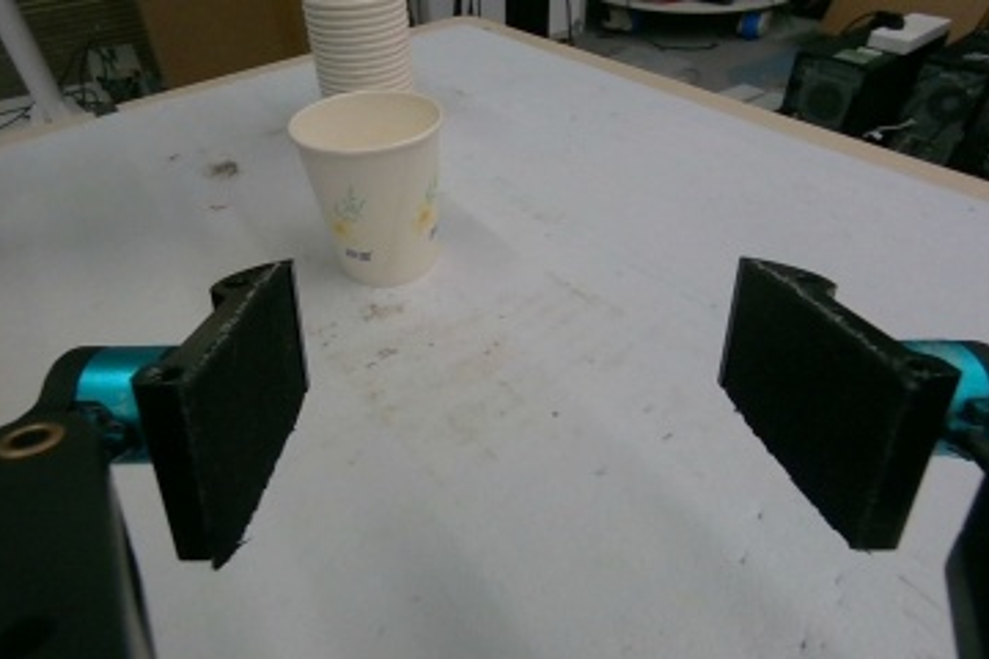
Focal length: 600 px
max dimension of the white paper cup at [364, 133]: 0.097 m
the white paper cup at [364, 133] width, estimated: 0.057 m
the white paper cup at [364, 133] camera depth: 0.311 m
